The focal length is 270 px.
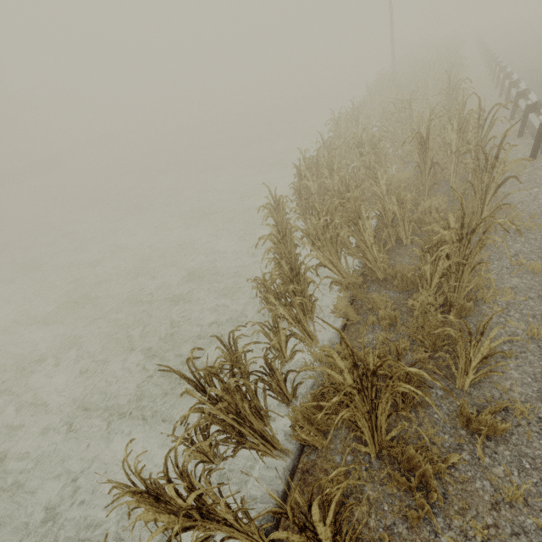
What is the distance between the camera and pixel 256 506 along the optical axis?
3207 mm

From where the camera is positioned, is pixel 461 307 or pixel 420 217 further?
pixel 420 217

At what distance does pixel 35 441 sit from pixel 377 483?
577 centimetres

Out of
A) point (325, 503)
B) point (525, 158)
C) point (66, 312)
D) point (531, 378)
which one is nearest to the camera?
point (325, 503)

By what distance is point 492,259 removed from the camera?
479 cm

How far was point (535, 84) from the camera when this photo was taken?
11891 millimetres

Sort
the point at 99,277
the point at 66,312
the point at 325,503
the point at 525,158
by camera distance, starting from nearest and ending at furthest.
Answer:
the point at 325,503 < the point at 525,158 < the point at 66,312 < the point at 99,277

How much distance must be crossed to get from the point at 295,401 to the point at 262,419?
665mm

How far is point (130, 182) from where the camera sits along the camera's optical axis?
21531mm

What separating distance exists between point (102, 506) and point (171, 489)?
2.65 meters

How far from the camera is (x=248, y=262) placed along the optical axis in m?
7.69

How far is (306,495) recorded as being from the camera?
2939 mm

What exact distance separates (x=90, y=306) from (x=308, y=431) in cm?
766

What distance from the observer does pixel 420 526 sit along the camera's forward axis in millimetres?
2471

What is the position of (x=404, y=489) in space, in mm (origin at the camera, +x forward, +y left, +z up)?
(2693, -1326, -2176)

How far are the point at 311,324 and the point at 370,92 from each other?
1831 cm

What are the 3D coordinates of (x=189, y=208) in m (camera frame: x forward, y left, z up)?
(12.89, 3.89, 2.96)

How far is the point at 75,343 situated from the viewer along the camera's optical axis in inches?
271

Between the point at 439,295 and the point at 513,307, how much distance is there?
1057mm

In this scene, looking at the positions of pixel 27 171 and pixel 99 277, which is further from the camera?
pixel 27 171

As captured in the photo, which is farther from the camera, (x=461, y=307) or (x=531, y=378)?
(x=461, y=307)

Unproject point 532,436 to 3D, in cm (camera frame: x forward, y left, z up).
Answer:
(277, -267, -169)
